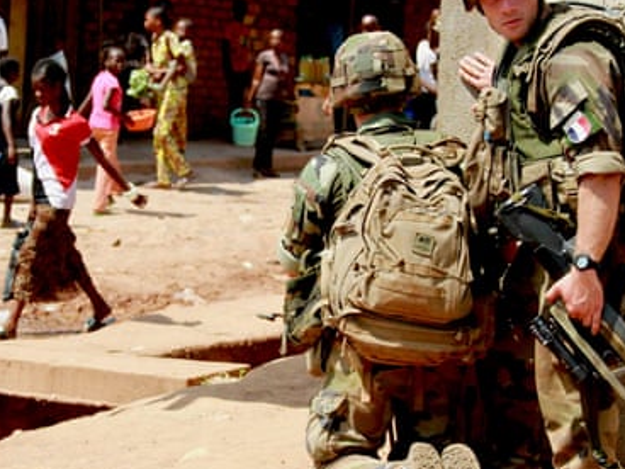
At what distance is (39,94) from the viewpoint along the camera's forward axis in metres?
8.33

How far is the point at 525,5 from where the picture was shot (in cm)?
429

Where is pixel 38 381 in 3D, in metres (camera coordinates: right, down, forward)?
(-1.40, 0.75, 7.12)

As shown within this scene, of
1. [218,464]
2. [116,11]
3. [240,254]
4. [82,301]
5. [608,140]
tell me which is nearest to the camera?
[608,140]

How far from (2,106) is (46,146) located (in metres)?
2.72

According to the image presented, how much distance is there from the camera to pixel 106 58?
521 inches

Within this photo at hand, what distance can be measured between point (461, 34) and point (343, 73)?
117 centimetres

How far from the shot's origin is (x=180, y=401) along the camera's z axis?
6.52 m

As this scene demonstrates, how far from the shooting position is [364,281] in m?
4.30

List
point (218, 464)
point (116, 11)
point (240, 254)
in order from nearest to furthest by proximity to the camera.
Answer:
point (218, 464) < point (240, 254) < point (116, 11)

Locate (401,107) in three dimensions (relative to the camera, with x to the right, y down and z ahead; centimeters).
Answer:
(30, -43, 482)

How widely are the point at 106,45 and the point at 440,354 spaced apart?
514 inches

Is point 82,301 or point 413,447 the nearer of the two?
point 413,447

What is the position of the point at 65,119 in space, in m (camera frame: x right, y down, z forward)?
(-1.48, -0.69, 8.42)

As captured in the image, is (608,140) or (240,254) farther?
(240,254)

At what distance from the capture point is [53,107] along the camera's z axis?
331 inches

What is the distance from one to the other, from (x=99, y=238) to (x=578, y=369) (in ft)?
27.1

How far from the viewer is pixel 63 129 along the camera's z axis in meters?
8.36

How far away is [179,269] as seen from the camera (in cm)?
1114

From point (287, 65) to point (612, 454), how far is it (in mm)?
13161

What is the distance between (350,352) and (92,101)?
30.5 feet

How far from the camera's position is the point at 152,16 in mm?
14830

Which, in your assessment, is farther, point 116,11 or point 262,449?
point 116,11
